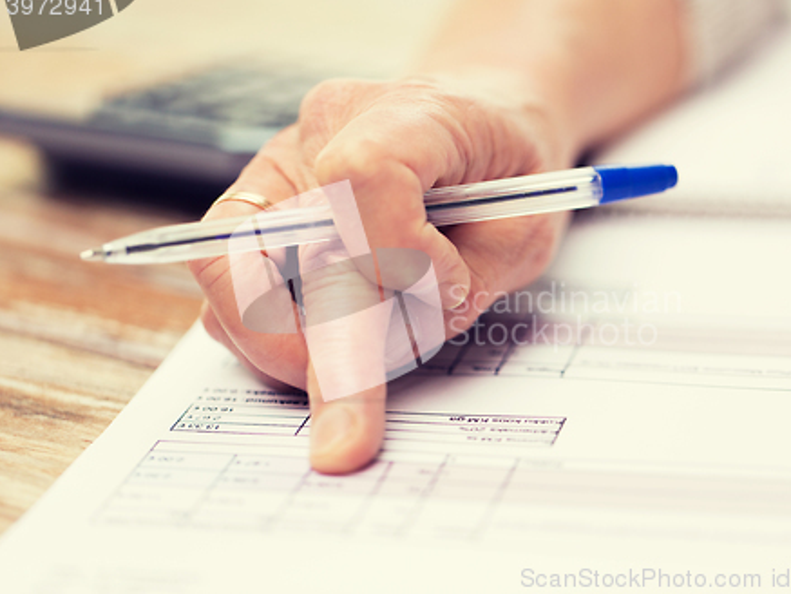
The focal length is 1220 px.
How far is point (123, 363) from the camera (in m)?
0.29
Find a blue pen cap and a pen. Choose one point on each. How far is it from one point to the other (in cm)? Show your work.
Blue pen cap: at (634, 182), depth ~ 27.5 cm
Pen: at (435, 203), depth ~ 25.6 cm
Gap in the image plane ~ 4.5 cm
Depth gap = 27.5 - 25.6 = 1.9 cm
Distance = sqrt(gap in the image plane**2 + depth gap**2) = sqrt(4.5**2 + 1.9**2) = 4.9 cm
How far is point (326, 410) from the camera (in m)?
0.25
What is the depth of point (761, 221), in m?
0.33
